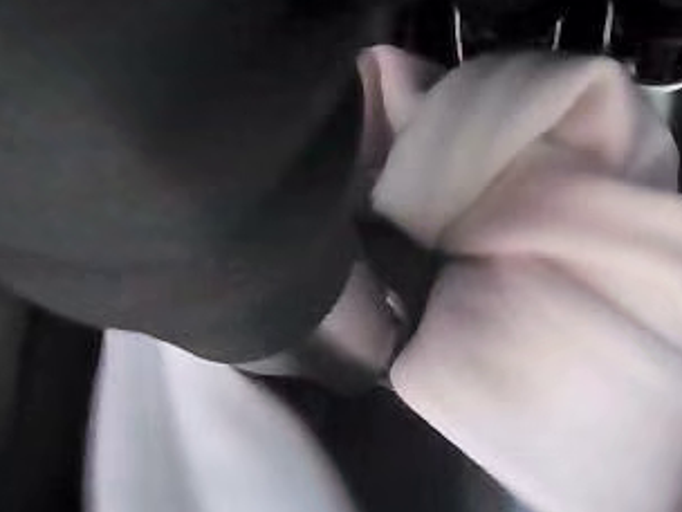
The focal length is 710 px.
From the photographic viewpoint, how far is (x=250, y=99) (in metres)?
0.062

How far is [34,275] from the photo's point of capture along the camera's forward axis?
72 millimetres

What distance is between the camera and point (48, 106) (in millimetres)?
54

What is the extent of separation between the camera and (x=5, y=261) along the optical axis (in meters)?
0.071

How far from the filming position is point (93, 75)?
0.173 feet

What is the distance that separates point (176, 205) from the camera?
0.063m

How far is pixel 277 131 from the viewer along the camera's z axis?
0.065 meters

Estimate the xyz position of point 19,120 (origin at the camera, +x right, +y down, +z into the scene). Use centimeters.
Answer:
(-2.2, -0.9, 5.4)

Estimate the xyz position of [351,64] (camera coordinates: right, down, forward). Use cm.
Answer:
(0.1, -1.7, 7.0)

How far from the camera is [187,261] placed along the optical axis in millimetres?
69

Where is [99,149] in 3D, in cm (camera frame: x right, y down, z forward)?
(-1.8, -0.7, 5.7)

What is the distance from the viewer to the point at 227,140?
0.062 meters
